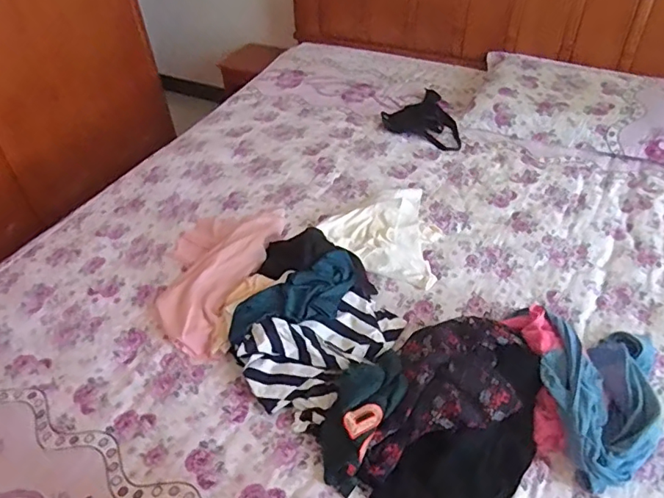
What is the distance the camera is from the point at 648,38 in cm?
182.9

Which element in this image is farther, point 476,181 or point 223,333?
point 476,181

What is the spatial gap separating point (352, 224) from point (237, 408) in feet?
1.840

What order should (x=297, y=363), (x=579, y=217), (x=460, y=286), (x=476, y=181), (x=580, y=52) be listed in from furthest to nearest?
1. (x=580, y=52)
2. (x=476, y=181)
3. (x=579, y=217)
4. (x=460, y=286)
5. (x=297, y=363)

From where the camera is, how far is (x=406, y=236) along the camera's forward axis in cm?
132.1

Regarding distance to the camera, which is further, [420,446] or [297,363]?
[297,363]

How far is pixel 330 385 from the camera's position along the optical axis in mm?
1006

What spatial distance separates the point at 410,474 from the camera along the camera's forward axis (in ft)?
2.896

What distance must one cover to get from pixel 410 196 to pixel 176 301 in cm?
71.0

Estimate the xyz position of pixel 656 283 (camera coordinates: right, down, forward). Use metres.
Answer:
(0.758, 0.080, 1.216)

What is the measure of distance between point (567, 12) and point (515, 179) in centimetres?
82.6

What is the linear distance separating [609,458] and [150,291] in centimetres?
100.6

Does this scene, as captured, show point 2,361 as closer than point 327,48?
Yes

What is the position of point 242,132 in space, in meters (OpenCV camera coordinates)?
(-0.319, -0.413, 1.845)

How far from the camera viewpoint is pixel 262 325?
3.414ft

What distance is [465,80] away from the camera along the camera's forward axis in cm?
204.3

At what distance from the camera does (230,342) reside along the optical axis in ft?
3.550

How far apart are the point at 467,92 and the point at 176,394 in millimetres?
1526

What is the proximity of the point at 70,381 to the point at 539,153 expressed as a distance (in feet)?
4.762

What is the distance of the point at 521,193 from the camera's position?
1.496 metres

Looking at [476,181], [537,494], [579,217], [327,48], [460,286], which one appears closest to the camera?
[537,494]

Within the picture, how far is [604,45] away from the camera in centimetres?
189.8

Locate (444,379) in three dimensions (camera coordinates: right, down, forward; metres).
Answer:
(0.205, 0.238, 0.951)
